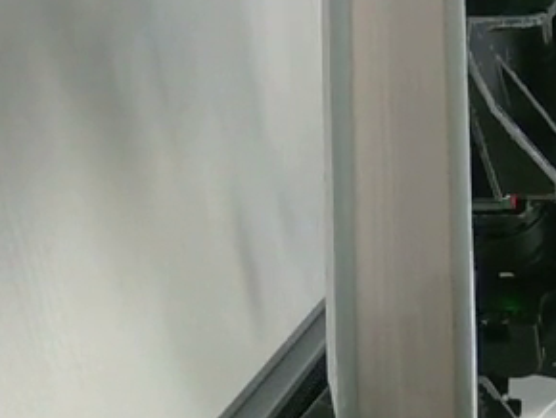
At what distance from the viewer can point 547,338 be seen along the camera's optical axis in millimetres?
381

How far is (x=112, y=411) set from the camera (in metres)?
0.34

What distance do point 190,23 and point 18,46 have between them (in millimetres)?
134

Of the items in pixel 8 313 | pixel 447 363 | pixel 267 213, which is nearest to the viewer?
pixel 447 363

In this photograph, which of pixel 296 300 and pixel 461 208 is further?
pixel 296 300

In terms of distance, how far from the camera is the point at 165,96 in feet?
1.30

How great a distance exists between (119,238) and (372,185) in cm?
27.2

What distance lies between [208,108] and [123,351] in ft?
0.49

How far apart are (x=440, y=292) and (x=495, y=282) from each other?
30.9 cm

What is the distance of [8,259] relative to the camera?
29.2 cm

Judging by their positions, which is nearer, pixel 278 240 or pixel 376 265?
pixel 376 265

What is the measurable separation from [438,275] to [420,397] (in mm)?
16

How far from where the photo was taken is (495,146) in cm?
24.7

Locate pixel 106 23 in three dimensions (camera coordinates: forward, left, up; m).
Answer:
(0.353, 0.073, 0.079)

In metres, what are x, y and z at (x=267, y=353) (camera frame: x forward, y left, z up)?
(0.500, 0.007, -0.097)

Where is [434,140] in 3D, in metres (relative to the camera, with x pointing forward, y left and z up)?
(0.095, -0.020, 0.009)

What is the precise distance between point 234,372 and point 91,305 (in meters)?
0.14

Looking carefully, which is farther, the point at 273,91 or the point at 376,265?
the point at 273,91

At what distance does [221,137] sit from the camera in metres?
0.45

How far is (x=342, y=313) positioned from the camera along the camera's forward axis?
0.311 feet

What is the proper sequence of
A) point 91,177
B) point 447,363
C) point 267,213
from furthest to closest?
point 267,213
point 91,177
point 447,363

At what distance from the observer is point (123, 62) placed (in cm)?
36.4

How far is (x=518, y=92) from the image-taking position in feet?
0.86
